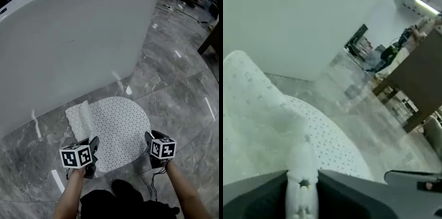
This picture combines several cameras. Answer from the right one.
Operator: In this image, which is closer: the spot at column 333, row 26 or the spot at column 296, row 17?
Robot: the spot at column 296, row 17
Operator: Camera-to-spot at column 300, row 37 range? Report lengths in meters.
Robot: 0.299 metres
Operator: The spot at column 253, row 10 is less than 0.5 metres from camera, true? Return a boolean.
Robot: true
